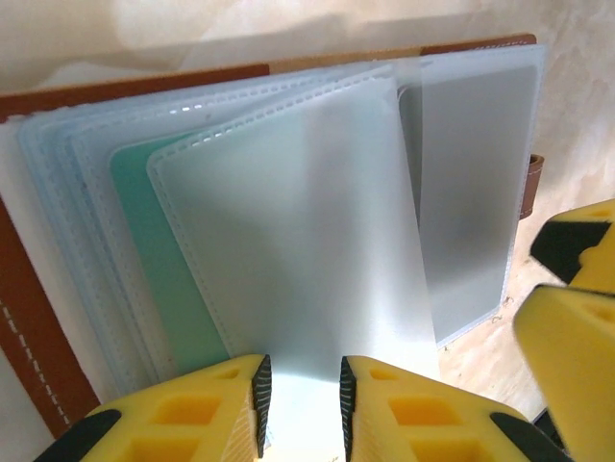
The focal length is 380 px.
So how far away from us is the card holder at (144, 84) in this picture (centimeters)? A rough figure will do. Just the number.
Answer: 7
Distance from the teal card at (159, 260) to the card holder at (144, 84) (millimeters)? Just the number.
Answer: 32
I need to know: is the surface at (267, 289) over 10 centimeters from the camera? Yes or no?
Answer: no
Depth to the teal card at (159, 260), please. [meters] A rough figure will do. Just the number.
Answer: 0.07
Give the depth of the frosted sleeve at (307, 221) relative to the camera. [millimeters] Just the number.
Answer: 81
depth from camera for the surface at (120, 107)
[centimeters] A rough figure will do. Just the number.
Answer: 6
